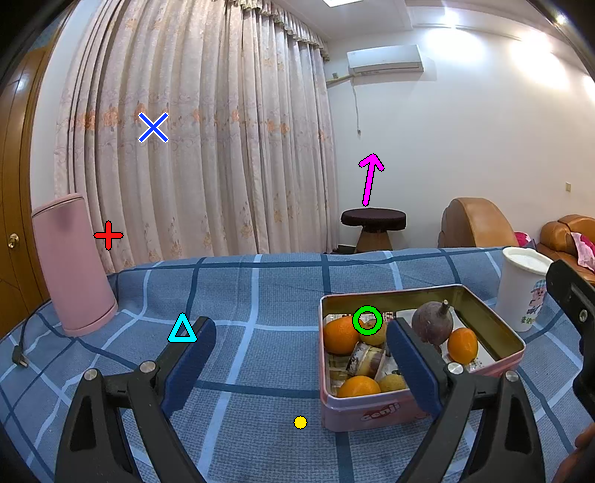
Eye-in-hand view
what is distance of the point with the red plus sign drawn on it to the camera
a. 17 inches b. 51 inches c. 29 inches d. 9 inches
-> c.
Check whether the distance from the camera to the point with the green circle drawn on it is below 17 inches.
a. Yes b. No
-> a.
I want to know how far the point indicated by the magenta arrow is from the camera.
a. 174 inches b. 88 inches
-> b.
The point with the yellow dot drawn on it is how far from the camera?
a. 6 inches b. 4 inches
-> a.
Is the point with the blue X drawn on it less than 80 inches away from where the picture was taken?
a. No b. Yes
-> b.
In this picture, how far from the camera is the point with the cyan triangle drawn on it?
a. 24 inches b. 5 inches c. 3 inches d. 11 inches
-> d.
